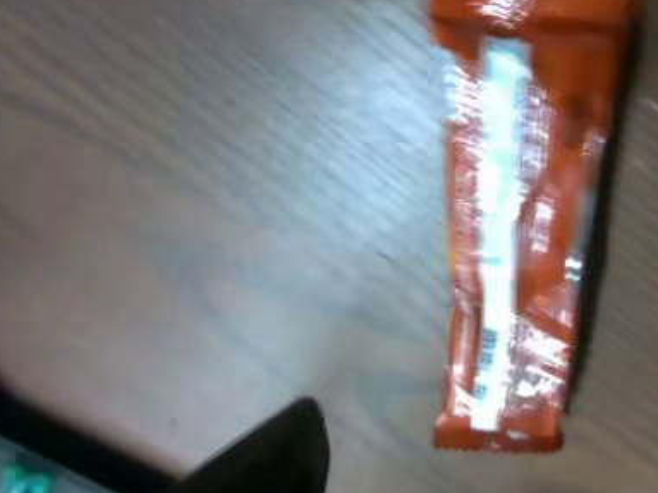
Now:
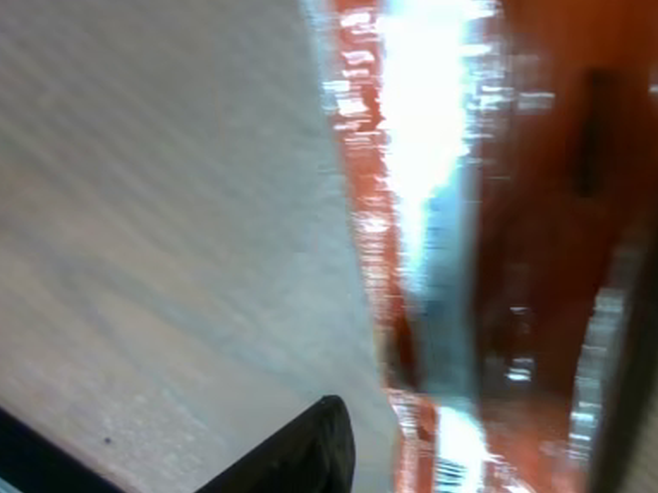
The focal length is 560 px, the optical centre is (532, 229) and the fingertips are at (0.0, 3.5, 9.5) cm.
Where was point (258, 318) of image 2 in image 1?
[337, 266]
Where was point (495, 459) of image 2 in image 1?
[519, 320]
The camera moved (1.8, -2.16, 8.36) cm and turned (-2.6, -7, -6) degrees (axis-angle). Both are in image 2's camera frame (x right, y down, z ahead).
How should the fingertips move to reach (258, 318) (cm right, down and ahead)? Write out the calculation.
Same point in image 1: (337, 266)
Lens distortion: small
With the camera's turn undone = (337, 266) rotated by (2.6, 7, 6) degrees = (410, 223)
Disparity in x = 410 − 258 = 152 px
Pixels from centre = 410 − 532 = -122 px
Depth = (focal length × move right − pixels from centre × move ahead) / disparity = (560 × 1.8 − (-122) × 8.36) / 152 = (1008 − (-1019.92)) / 152 = 2027.92 / 152 = 13.3 cm
Right of the camera = (x − centre x) × depth / focal length = (258 − 532) × 13.3 / 560 = -6.5 cm
Down from the camera = (y − centre y) × depth / focal length = (318 − 229) × 13.3 / 560 = 2.1 cm
Offset = (right, down, depth) − fingertips = (-6.5, 2.1, 13.3) − (0.0, 3.5, 9.5) = (-6.5, -1.4, 3.8) cm
Between the fingers? no
